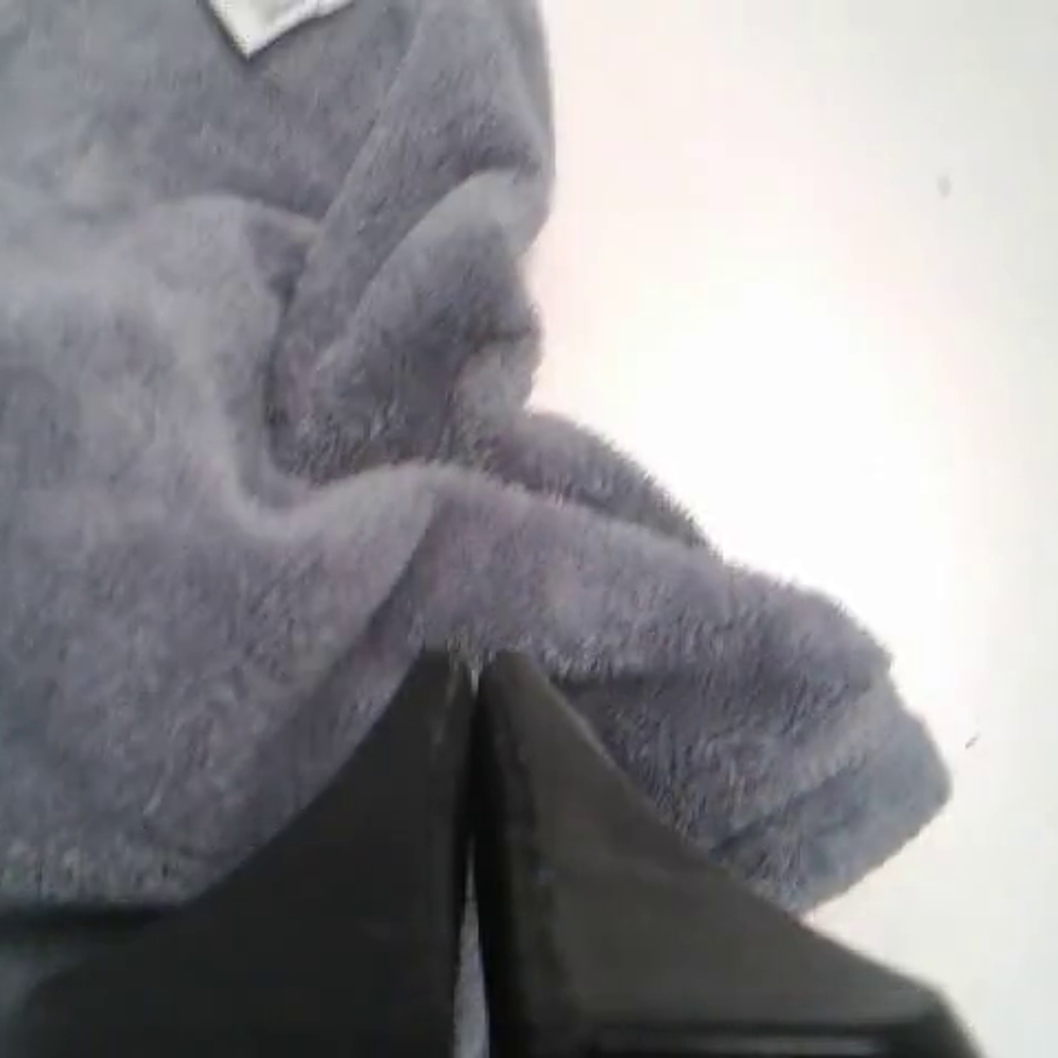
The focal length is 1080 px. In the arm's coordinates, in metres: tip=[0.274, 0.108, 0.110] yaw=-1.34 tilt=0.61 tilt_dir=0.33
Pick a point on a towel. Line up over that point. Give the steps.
Towel: at (150, 439)
Going straight down, the gripper lands at: (492, 780)
Error right in the image: about -0.052 m
Error up in the image: about 0.052 m
Image right, in the arm's axes = (cos(yaw), sin(yaw)) = (cos(-1.34), sin(-1.34)) = (0.229, -0.973)
Image up, in the arm's axes = (-sin(yaw), cos(yaw)) = (0.973, 0.229)
Move = error right * image right + error up * image up = -0.052 * (0.229, -0.973) + 0.052 * (0.973, 0.229) = (0.039, 0.063) m
Target = tip + move = (0.274, 0.108) + (0.039, 0.063) = (0.313, 0.171) m
Distance to move = sqrt(0.039^2 + 0.063^2) = 0.074 m
Lined up already (within 0.02 m)? 0.074 >= 0.02, so no
